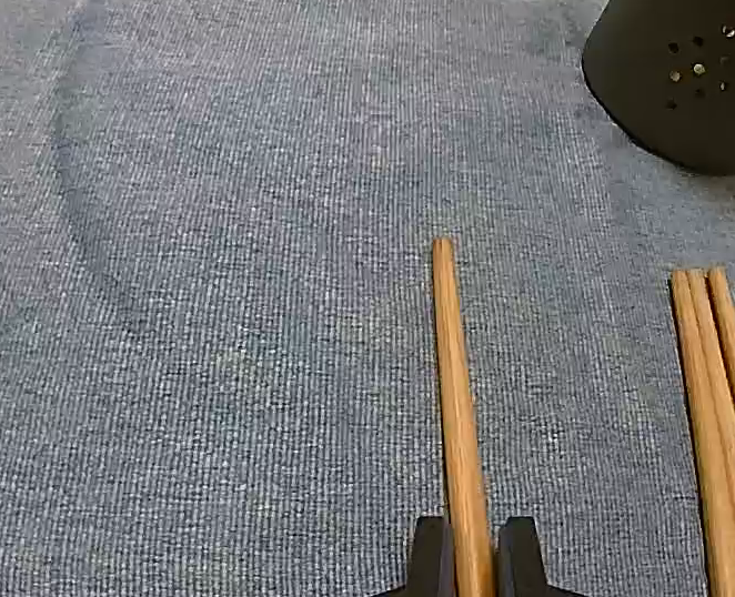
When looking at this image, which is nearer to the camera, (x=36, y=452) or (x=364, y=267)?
(x=36, y=452)

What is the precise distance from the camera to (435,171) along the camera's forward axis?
0.580 feet

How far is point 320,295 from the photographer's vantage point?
15.0 centimetres

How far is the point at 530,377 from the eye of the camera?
0.484 ft

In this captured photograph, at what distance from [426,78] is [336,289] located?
0.269 feet

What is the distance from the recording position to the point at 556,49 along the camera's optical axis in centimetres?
22.0

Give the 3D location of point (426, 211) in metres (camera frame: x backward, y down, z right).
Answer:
(-0.168, -0.022, 0.014)

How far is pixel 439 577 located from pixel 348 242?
3.35 inches

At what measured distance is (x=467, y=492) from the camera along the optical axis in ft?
0.41

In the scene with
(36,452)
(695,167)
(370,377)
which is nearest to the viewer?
(36,452)

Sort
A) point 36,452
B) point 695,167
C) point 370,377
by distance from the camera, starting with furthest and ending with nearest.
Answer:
point 695,167 → point 370,377 → point 36,452

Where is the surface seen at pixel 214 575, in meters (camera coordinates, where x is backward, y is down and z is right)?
(-0.114, 0.049, -0.029)

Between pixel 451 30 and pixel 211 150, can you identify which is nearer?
pixel 211 150

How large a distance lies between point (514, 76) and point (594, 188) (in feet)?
0.16

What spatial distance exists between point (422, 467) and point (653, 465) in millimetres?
54

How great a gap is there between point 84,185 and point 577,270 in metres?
0.12

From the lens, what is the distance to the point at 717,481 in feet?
0.44

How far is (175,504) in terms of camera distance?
4.71 inches

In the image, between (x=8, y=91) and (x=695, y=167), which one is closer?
(x=8, y=91)

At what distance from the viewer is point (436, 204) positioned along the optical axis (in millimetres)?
170

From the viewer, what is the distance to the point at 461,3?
22.5 centimetres

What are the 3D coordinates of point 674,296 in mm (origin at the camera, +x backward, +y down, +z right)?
(-167, -1, 80)

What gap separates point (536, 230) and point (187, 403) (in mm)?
97
